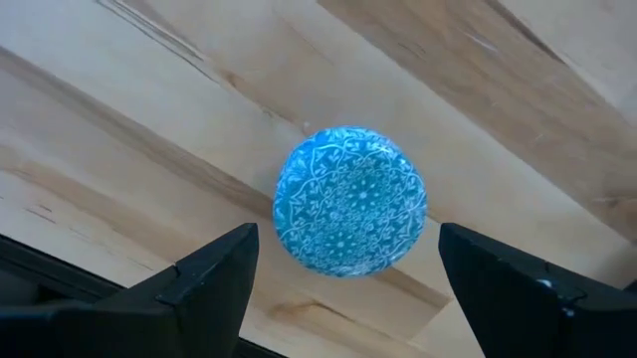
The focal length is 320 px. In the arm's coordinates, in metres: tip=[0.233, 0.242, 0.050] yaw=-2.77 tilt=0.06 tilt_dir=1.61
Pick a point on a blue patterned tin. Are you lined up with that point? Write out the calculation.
Blue patterned tin: pixel (350, 216)
Going straight down, the gripper lands at: (352, 207)
Gap right in the image ≈ -0.001 m
Gap up in the image ≈ -0.004 m
Image right, in the arm's axes = (cos(yaw), sin(yaw)) = (cos(-2.77), sin(-2.77)) = (-0.932, -0.363)
Image up, in the arm's axes = (-sin(yaw), cos(yaw)) = (0.363, -0.932)
Move = gap right × image right + gap up × image up = -0.001 × (-0.932, -0.363) + (-0.004) × (0.363, -0.932) = (-0.001, 0.004) m
Target = tip + move = (0.233, 0.242) + (-0.001, 0.004) = (0.232, 0.246) m
Distance to move = √((-0.001)² + 0.004²) = 0.004 m
Lined up (within 0.02 m)? 0.004 < 0.02, so yes
